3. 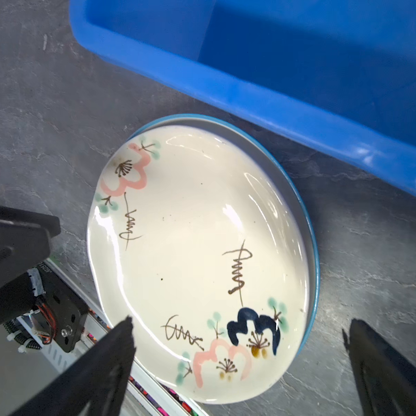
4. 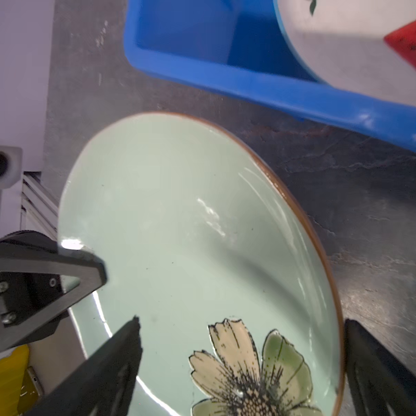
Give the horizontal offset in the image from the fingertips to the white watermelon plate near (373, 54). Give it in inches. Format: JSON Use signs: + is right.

{"right_in": 3.2}

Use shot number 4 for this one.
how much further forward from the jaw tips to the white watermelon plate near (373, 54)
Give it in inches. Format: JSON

{"value_in": 4.0}

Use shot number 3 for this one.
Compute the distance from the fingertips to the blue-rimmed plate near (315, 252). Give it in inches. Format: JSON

{"value_in": 2.8}

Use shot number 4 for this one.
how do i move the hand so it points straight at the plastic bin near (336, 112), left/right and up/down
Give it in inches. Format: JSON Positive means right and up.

{"right_in": 1.6, "up_in": 3.0}

